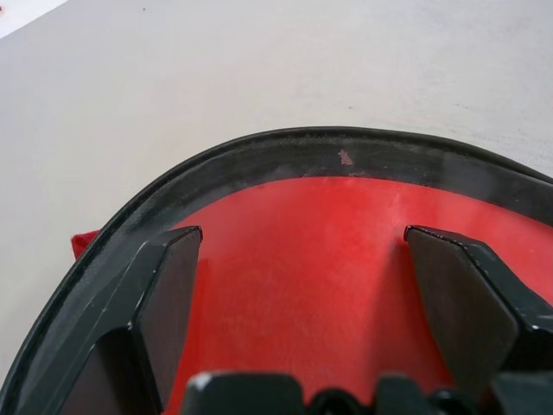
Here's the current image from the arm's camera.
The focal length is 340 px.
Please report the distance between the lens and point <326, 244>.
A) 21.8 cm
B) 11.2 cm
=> B)
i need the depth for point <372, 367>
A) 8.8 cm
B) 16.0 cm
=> A)
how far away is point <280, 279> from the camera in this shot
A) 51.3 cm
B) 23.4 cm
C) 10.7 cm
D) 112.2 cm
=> C)
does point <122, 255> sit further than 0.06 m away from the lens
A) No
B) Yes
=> B)
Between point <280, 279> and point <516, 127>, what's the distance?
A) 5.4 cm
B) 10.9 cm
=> B)
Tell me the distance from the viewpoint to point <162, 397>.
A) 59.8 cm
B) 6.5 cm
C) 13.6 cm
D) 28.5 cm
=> B)
